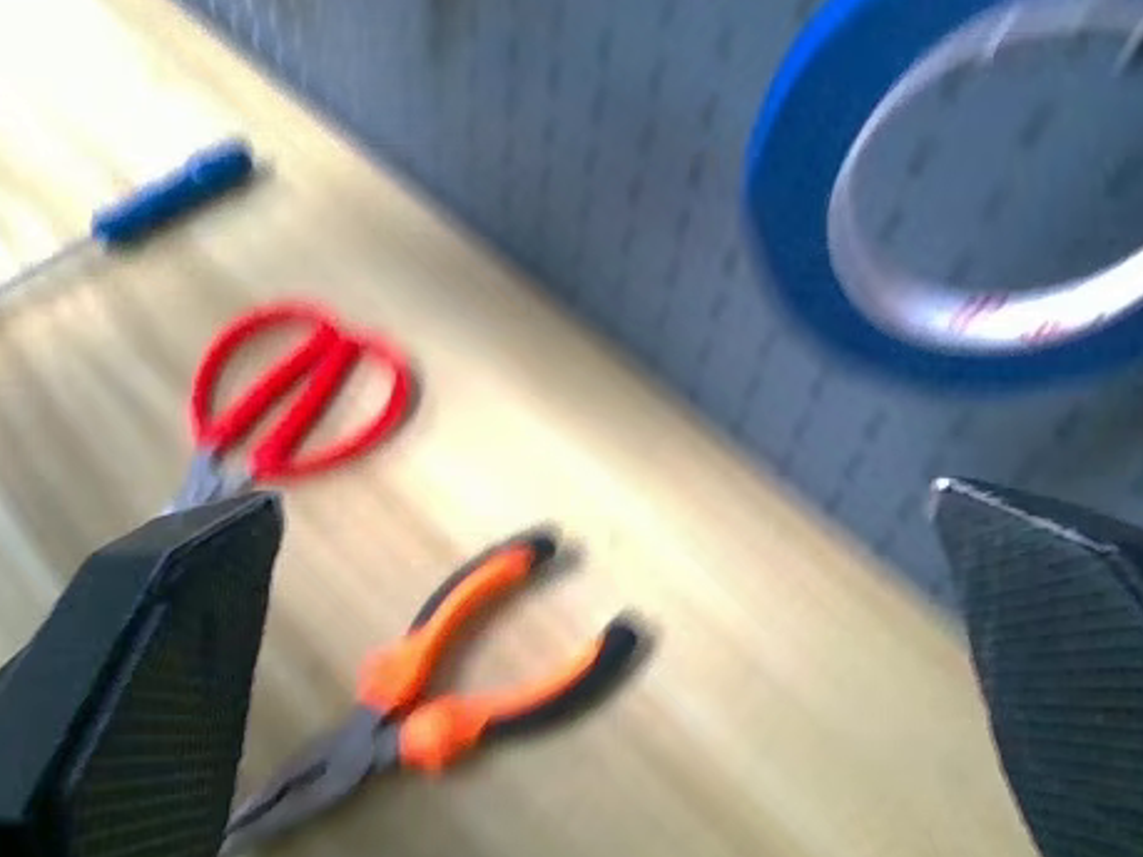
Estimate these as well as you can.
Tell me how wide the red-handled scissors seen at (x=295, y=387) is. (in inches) It measures about 3.6in.
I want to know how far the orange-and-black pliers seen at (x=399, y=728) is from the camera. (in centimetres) 32.8cm, roughly.
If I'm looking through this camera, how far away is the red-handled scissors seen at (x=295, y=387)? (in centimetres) It's 41.8cm away.
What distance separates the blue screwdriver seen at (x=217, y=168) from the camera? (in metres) It's about 0.483m away.
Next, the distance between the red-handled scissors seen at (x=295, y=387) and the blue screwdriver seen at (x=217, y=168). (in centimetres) Roughly 14.0cm.
